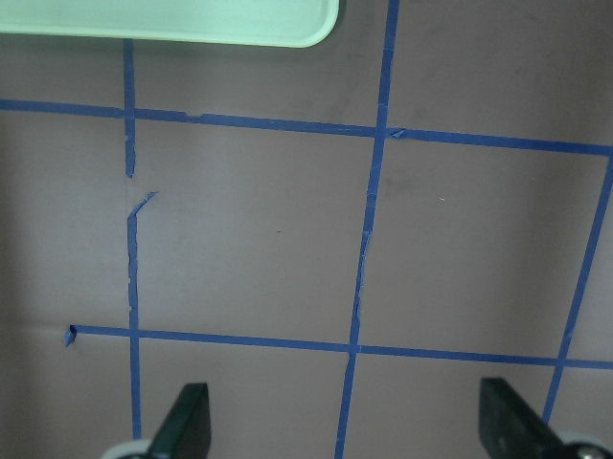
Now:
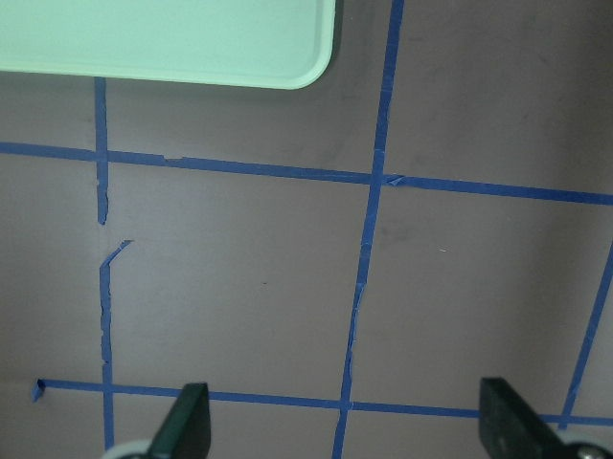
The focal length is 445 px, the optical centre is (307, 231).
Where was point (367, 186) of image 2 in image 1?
[372, 139]
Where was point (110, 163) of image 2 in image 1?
[137, 120]
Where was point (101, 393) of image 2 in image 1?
[128, 338]
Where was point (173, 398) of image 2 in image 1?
[195, 342]
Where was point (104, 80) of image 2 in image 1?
[132, 42]
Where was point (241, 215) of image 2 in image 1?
[257, 168]
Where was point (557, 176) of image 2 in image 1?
[548, 127]
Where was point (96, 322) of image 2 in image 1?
[124, 270]
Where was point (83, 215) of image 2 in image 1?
[113, 169]
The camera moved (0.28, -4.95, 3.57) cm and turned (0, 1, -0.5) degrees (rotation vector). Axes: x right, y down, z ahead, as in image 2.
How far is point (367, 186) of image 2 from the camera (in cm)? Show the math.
In image 1: (372, 139)
Lens distortion: small
Without the rotation = (372, 139) rotated by (0, -1, 0.5) degrees = (365, 140)
Disparity in y = 140 - 186 = -46 px
Pixels from centre = 140 - 231 = -91 px
Depth = (focal length · move down - pixels from centre · move ahead) / disparity = (445 · (-4.95) - (-91) · 3.57) / (-46) = (-2202.75 - (-324.87)) / (-46) = -1877.88 / (-46) = 40.8 cm
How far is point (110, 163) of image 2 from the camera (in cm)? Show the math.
In image 1: (137, 120)
Lens distortion: small
Without the rotation = (137, 120) rotated by (0, -1, 0.5) degrees = (129, 118)
Disparity in y = 118 - 163 = -45 px
Pixels from centre = 118 - 231 = -113 px
Depth = (focal length · move down - pixels from centre · move ahead) / disparity = (445 · (-4.95) - (-113) · 3.57) / (-45) = (-2202.75 - (-403.41)) / (-45) = -1799.34 / (-45) = 40.0 cm
